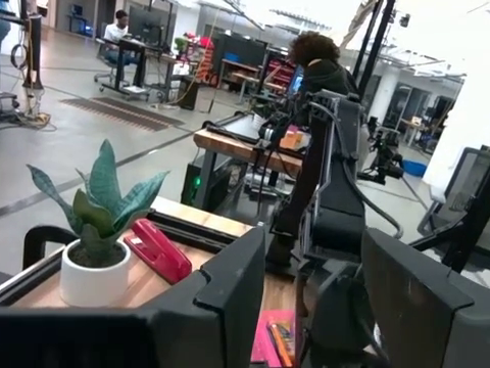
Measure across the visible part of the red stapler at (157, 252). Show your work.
Real span ≈ 6.3 cm
Opposite edges: (147, 263), (169, 240)
Span in the image = √((169 - 147)² + (263 - 240)²) = 32 px
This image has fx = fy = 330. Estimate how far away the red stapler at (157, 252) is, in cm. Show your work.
Depth = focal length × real span / span in the image = 330 × 6.3 / 32 = 65.0 cm
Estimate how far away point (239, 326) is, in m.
0.071
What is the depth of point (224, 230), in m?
0.861
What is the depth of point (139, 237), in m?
0.679
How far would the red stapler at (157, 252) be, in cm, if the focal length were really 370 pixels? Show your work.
Depth = focal length × real span / span in the image = 370 × 6.3 / 32 = 72.8 cm
